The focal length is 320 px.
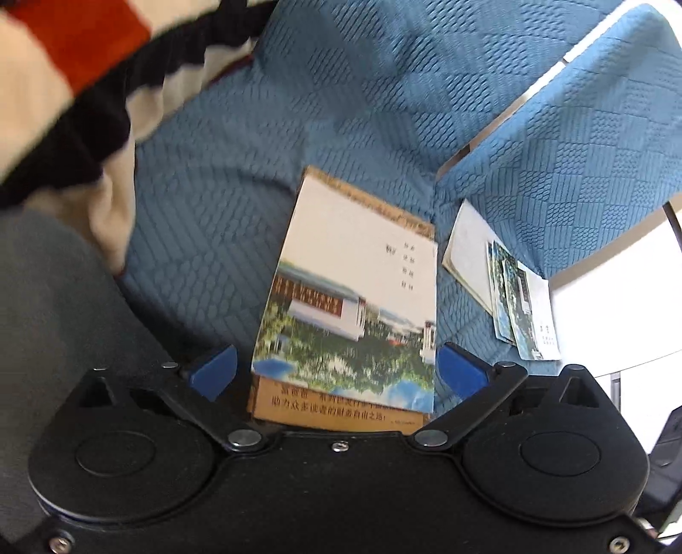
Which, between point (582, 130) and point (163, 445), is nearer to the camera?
point (163, 445)

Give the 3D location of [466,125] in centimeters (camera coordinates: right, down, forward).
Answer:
(18.2, -21.9, 41.4)

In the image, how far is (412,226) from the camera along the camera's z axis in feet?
1.26

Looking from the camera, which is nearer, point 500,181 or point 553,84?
point 553,84

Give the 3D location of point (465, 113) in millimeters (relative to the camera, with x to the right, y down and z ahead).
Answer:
(179, -233, 403)

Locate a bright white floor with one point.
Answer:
[618, 315]

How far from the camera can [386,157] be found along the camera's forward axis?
17.63 inches

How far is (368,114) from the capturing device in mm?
431

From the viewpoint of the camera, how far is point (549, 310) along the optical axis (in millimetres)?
542

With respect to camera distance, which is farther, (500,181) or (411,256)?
(500,181)

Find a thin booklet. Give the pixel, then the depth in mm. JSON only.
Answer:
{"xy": [354, 298], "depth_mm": 277}

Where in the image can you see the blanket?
(85, 85)

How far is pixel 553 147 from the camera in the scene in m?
0.39

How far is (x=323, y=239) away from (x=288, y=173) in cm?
9.9

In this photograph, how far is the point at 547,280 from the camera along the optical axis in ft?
1.89

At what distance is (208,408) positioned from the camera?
0.223 feet

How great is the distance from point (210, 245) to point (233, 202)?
2.07 inches

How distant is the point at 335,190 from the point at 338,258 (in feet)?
0.30

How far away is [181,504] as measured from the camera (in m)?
0.04

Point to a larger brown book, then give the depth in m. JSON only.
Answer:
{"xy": [336, 413], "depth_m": 0.223}

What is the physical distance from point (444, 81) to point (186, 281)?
0.42 m
